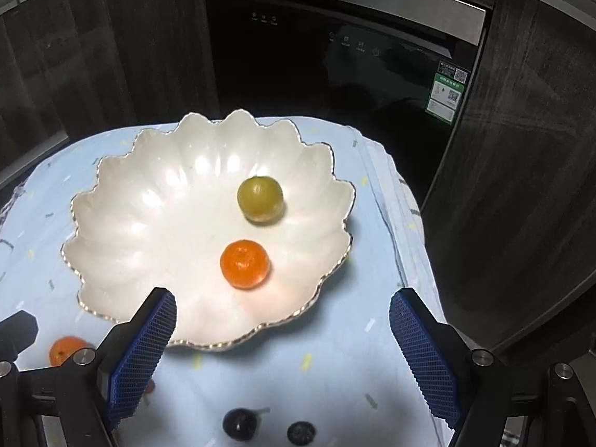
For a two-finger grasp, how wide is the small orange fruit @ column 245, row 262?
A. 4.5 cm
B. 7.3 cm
A

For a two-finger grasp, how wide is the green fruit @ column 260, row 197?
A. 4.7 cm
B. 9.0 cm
A

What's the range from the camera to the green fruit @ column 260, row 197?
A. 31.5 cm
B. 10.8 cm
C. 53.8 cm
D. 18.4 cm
A

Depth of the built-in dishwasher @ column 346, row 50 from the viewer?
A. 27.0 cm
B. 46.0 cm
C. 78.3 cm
B

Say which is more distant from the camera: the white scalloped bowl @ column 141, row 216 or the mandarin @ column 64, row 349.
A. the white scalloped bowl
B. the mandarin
A

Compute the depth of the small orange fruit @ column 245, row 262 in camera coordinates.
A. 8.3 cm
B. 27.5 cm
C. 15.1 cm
B

